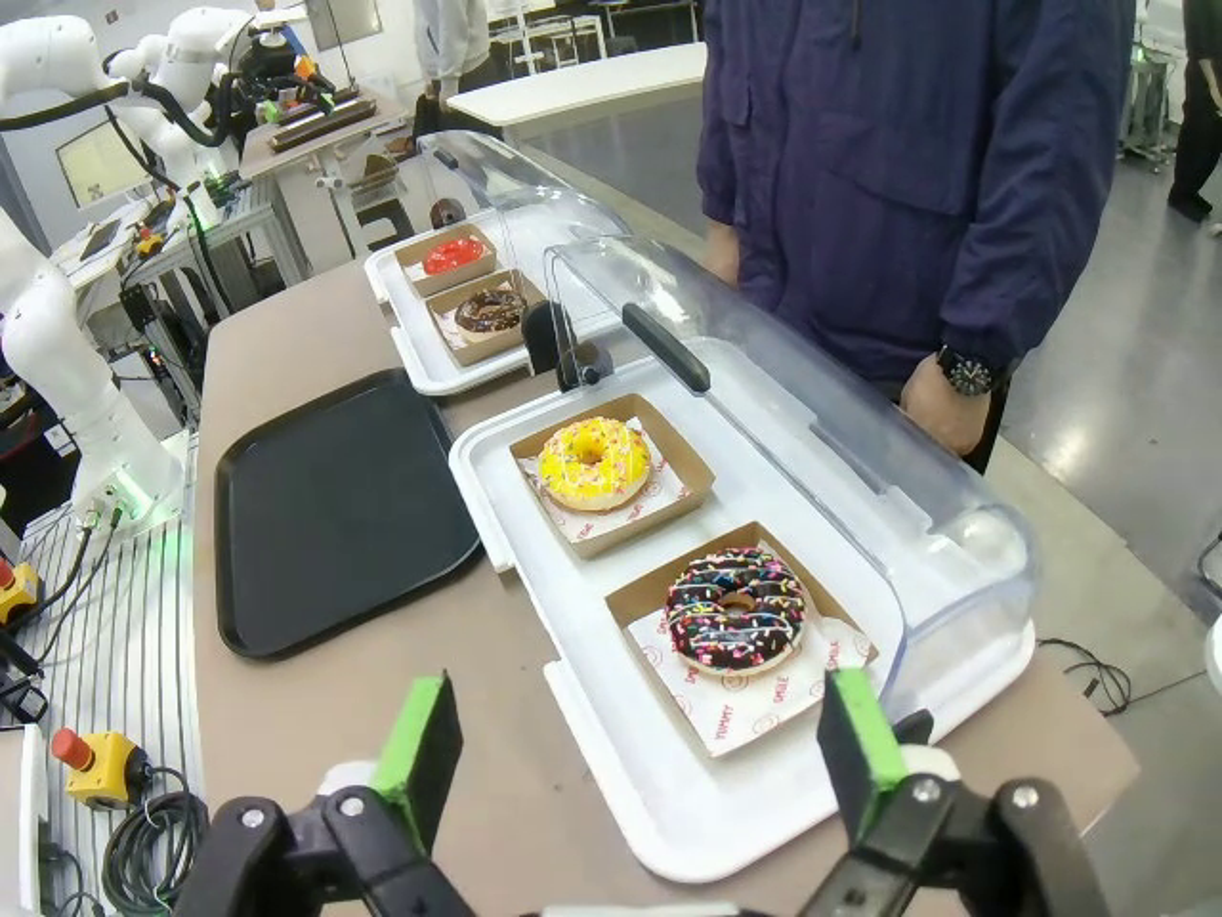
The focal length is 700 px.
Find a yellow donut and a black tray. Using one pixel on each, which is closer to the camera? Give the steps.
Yellow donut: pixel (596, 459), depth ≈ 59.0 cm
Black tray: pixel (340, 514), depth ≈ 68.0 cm
Compare the depths: 59.0 < 68.0
Closer: yellow donut
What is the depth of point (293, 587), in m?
0.617
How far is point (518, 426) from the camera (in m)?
0.661
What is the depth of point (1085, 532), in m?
1.384
